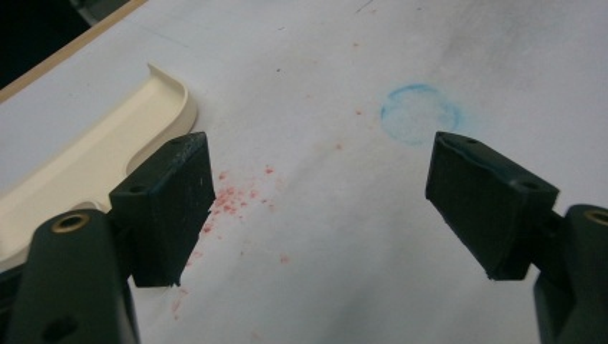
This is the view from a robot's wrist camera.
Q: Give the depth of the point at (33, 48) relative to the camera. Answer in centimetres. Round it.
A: About 134 centimetres from the camera.
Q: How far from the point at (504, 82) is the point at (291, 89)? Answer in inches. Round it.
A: The distance is about 5 inches.
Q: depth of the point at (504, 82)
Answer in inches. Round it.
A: That's 7 inches.
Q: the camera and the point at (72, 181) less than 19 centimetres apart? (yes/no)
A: No
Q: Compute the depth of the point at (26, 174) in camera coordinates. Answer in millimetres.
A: Close to 258 millimetres.
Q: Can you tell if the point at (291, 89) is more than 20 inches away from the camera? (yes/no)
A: No
